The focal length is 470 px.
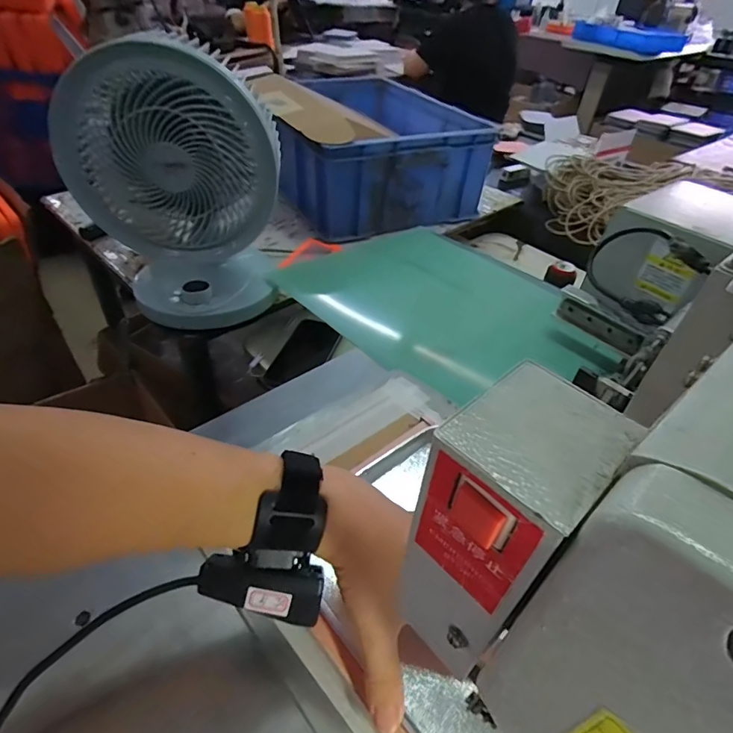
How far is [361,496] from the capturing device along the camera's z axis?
263 millimetres

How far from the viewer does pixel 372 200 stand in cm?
79.5

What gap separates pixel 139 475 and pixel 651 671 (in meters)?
0.209

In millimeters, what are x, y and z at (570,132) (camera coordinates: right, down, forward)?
(498, -571, 1142)

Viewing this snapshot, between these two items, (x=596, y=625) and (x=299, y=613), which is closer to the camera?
(x=596, y=625)

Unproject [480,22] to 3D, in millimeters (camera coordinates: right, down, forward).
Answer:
(454, -1372, 1866)

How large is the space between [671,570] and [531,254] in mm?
961

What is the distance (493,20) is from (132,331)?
6.070 feet

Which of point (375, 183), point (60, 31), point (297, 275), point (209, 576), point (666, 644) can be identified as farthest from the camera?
point (60, 31)

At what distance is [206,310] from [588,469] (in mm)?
540

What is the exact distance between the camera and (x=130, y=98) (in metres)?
0.473

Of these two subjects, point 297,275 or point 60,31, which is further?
point 60,31

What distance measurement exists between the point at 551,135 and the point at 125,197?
1.005 m

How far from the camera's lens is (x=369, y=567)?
0.261 m

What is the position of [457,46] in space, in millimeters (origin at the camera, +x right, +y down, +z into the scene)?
(365, -1289, 1887)

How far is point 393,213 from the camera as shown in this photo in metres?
0.841

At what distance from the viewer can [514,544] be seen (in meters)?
0.130

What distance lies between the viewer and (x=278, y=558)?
0.871 ft

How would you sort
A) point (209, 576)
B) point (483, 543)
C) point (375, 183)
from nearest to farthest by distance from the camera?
point (483, 543), point (209, 576), point (375, 183)

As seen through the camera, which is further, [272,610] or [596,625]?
[272,610]

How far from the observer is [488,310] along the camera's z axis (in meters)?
0.776

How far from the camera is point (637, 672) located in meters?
0.109

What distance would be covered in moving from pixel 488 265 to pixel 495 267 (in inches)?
0.44
